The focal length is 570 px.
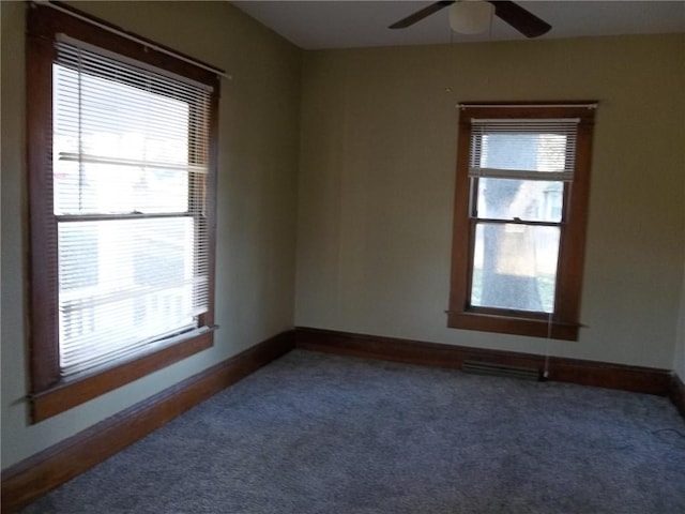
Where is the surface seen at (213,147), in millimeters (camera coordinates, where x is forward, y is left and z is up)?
(3562, 812, 690)

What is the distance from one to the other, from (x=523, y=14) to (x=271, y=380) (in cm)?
283

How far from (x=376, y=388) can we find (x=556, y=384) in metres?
1.36

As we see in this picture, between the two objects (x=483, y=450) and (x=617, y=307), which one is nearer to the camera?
(x=483, y=450)

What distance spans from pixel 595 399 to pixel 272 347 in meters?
2.42

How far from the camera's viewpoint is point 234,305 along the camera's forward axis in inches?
158

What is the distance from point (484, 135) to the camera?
14.3 ft

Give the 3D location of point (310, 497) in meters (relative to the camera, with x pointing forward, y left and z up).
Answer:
(2.56, 0.14, -1.09)

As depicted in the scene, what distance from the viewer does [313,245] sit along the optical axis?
193 inches

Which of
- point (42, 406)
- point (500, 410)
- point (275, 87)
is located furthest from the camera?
point (275, 87)

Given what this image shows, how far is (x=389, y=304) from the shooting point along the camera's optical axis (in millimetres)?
4730

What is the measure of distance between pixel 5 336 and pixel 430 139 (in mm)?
3263

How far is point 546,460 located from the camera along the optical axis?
2.99 metres

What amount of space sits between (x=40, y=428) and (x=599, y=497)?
256 centimetres

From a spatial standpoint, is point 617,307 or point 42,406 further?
point 617,307

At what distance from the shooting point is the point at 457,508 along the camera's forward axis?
2508mm

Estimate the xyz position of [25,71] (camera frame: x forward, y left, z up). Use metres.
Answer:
(2.30, 1.29, 0.75)

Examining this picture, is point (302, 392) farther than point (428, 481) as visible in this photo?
Yes

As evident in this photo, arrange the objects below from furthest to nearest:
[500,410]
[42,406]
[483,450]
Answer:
[500,410] > [483,450] > [42,406]

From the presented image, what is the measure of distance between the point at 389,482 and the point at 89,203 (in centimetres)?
194

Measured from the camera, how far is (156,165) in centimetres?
308

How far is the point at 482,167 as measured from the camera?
4359 millimetres

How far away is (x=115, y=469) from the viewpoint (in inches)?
107
